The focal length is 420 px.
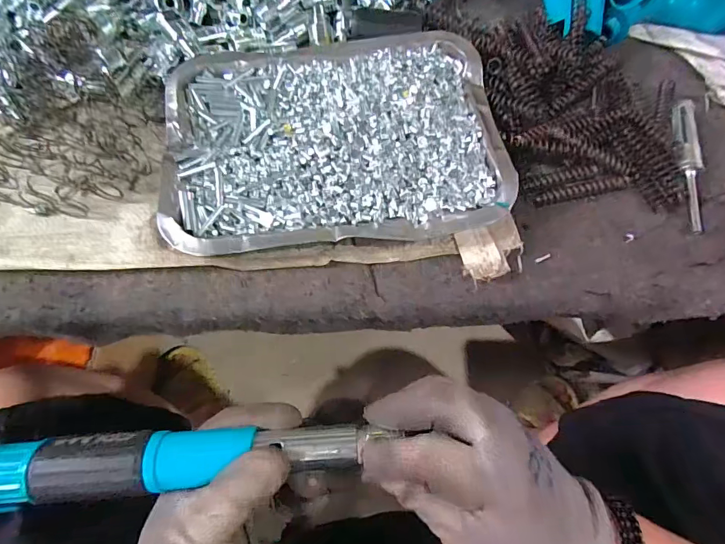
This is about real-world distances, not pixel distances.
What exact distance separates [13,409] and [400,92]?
38.3 centimetres

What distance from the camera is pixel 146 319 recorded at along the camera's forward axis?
28.7cm

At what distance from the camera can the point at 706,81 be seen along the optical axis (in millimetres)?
404

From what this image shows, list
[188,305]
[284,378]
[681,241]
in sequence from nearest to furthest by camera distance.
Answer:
[188,305] < [681,241] < [284,378]

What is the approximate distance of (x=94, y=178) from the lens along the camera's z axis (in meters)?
0.314

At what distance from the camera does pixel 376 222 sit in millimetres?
300

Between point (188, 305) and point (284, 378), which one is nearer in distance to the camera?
point (188, 305)

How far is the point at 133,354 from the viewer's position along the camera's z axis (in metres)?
0.693

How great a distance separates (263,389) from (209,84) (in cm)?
61.6

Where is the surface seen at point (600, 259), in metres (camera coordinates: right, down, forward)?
(0.174, -0.009, 0.314)

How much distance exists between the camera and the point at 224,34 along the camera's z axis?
14.91 inches

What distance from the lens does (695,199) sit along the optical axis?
33.2 centimetres

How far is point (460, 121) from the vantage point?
327 mm

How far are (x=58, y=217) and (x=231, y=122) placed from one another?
14.6 centimetres

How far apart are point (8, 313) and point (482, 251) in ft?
1.064

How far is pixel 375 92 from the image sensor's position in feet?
1.069

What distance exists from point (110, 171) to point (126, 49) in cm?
12.5

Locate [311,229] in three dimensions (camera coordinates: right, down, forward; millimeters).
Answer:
(-36, -30, 296)

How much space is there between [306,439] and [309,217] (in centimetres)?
14.7

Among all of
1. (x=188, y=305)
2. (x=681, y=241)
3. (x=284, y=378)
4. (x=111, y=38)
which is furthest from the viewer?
(x=284, y=378)

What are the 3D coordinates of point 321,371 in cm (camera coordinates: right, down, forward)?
(-8.2, 19.6, 83.3)

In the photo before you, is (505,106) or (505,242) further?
(505,106)

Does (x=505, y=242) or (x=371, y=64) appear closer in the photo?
(x=505, y=242)
